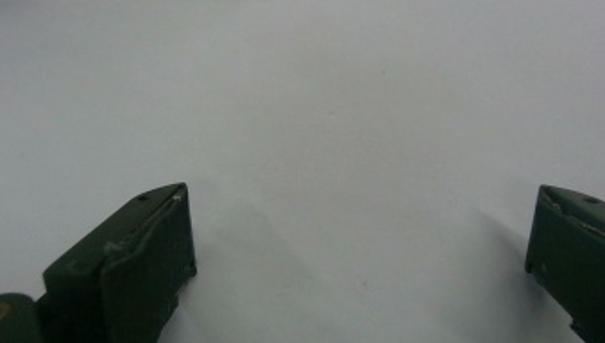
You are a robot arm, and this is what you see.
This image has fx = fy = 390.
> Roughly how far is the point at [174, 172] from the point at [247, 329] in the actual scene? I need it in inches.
2.0 inches
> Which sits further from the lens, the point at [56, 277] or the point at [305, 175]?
The point at [305, 175]
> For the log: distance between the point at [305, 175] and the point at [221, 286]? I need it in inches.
1.6 inches
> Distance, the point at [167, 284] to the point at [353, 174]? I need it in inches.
2.4 inches
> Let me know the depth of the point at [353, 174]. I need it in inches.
4.6 inches
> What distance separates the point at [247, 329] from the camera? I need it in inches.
3.9 inches
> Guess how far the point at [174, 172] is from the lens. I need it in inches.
4.8 inches
